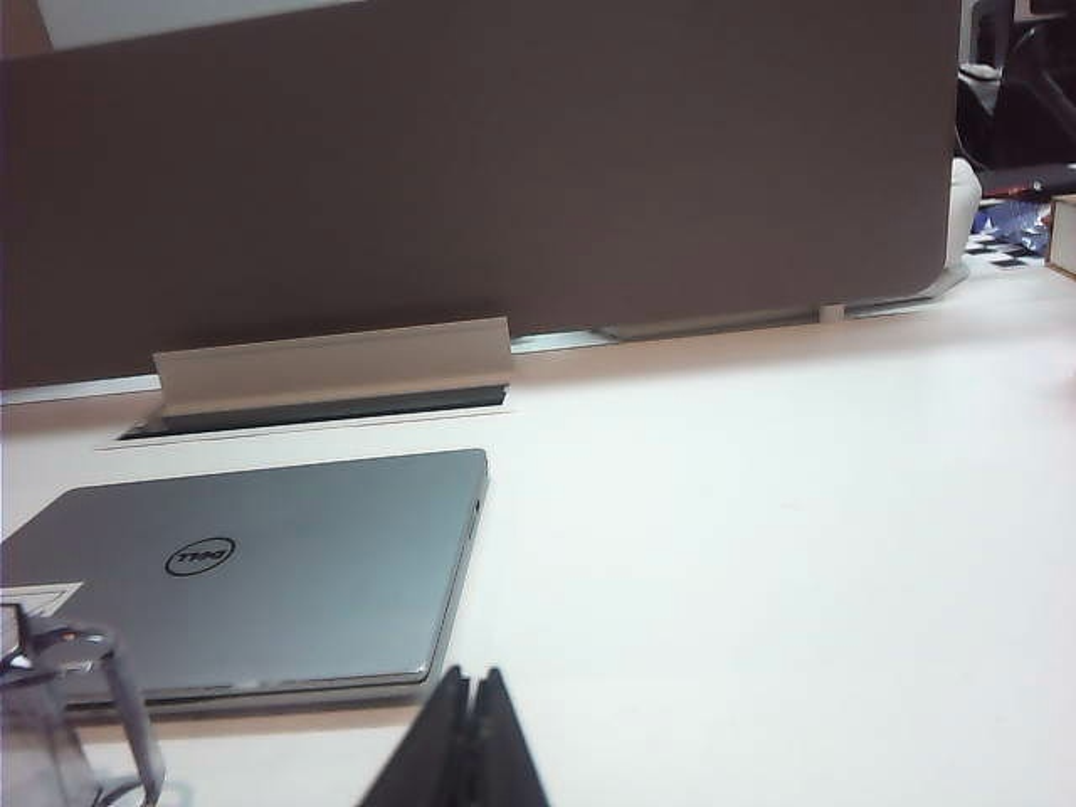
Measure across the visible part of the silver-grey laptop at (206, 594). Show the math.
Actual size ≈ 22.8 cm
Endpoints: (60, 609), (465, 570)
Size in the image = √((465 - 60)² + (609 - 570)²) = 407 px
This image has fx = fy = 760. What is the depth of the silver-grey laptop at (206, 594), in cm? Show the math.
Distance from the camera = focal length · actual size / size in the image = 760 · 22.8 / 407 = 42.6 cm
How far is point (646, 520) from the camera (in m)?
0.474
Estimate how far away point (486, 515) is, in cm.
50.7
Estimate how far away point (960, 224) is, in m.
0.800
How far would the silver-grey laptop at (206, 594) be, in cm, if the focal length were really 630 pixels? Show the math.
Distance from the camera = focal length · actual size / size in the image = 630 · 22.8 / 407 = 35.3 cm
